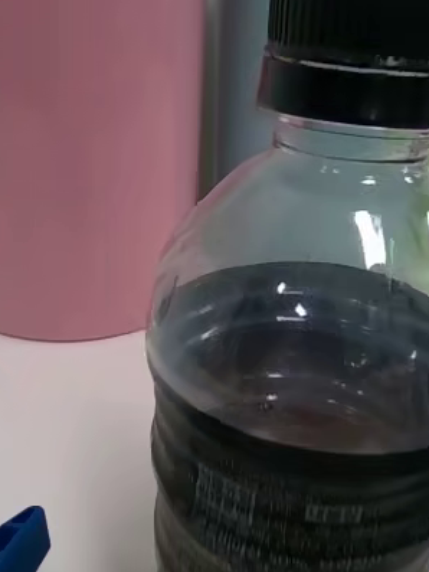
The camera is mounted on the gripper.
### Which is farther from the spot the photo was taken from, the surface at (92,516) or the PET bottle near (328,385)?
surface at (92,516)

### Range to the surface at (212,552) (cm)? Digits only.
10.3

### So how far away from us is the surface at (170,346) in this picture (cm)? Digits only.
9.6

### What's the camera's distance to the surface at (288,425) (cm)? Digits only.
8.4

